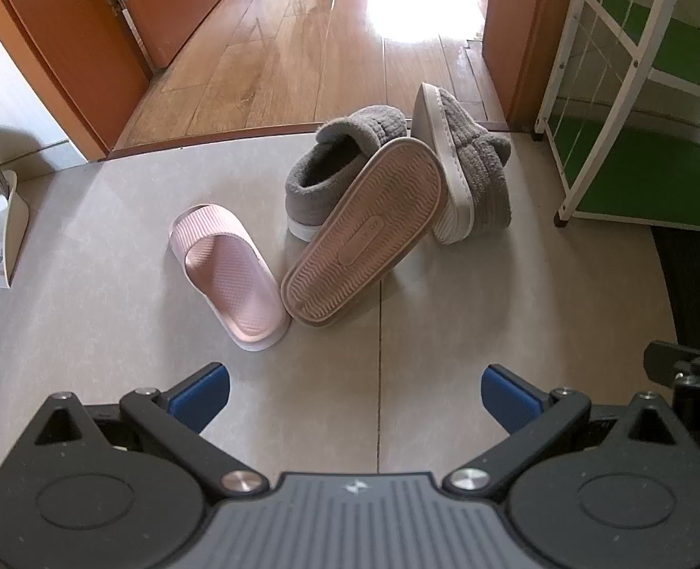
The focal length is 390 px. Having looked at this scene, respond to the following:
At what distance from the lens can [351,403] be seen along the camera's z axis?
43.3cm

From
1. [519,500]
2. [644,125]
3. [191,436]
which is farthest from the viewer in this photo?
[644,125]

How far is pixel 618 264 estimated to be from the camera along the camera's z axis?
463 millimetres

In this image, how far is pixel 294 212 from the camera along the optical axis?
1.567 ft

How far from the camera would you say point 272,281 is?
0.494 meters

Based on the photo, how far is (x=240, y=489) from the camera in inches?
2.31

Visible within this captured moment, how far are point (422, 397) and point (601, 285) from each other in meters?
0.295

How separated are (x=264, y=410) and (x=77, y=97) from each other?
0.656 m

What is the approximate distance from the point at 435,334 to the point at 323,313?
137mm

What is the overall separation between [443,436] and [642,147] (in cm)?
57.5

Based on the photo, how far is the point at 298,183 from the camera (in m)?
0.446

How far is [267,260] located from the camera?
0.519 metres

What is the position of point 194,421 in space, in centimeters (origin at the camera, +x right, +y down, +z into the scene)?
(-5.0, 4.4, 11.2)

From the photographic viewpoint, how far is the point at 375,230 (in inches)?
17.43

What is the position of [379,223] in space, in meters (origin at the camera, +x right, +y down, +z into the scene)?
(0.034, -0.070, 0.441)

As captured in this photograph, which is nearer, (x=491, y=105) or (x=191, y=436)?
(x=191, y=436)

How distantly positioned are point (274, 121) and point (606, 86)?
1.865 ft

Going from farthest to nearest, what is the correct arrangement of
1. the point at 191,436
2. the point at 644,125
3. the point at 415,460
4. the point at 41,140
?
the point at 41,140 > the point at 644,125 > the point at 415,460 > the point at 191,436

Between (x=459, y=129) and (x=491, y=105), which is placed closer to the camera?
(x=459, y=129)

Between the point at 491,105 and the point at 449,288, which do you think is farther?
the point at 491,105

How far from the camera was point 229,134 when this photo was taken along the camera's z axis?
629 millimetres

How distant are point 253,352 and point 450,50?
2.285 ft

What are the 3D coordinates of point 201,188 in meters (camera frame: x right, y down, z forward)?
(-0.243, -0.156, 0.584)
